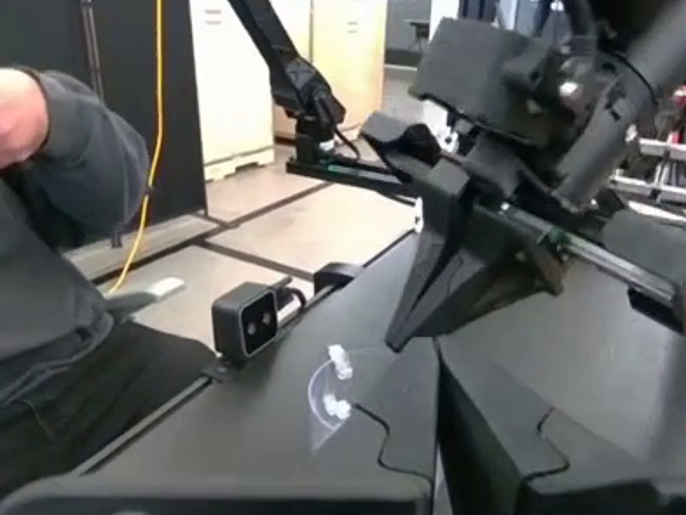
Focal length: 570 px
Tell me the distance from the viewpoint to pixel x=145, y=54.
223.4 centimeters
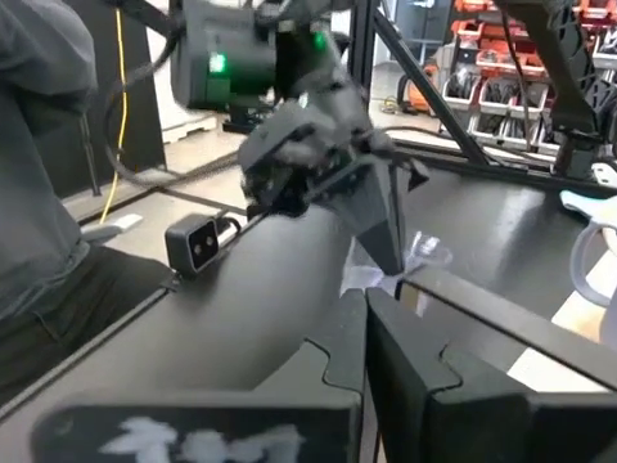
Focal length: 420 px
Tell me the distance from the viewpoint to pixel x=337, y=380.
6.0 centimeters
